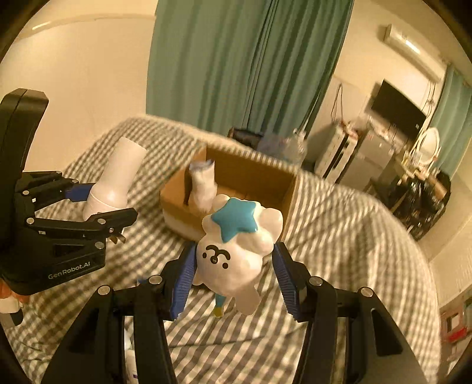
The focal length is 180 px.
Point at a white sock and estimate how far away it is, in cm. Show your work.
Pixel: (202, 189)
Opposite edges: (191, 187), (217, 186)
Size in pixels = √((217 - 191)² + (187 - 186)²) = 26 px
True size ≈ 5.7 cm
Depth = focal length × true size / size in pixels = 180 × 5.7 / 26 = 39.5 cm
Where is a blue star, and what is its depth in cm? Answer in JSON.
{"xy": [236, 218], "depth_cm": 10.1}
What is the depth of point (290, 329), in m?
0.204
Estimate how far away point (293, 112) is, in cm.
203.7
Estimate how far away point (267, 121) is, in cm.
224.3
